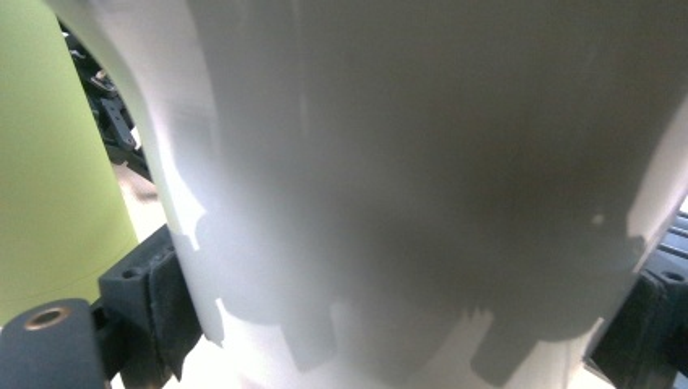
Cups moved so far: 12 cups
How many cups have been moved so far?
12 cups have been moved so far.
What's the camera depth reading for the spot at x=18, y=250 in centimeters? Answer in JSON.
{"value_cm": 13.9}
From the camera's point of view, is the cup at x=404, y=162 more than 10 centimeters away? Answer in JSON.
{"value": false}
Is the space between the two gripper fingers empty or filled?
Filled by an object
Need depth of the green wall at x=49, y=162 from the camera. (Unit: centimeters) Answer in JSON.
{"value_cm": 13.5}
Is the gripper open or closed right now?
Open around a wide object
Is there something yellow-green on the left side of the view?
Yes, there is a yellow-green surface on the left.
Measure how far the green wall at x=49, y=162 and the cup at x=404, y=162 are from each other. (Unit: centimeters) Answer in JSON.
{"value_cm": 15.2}
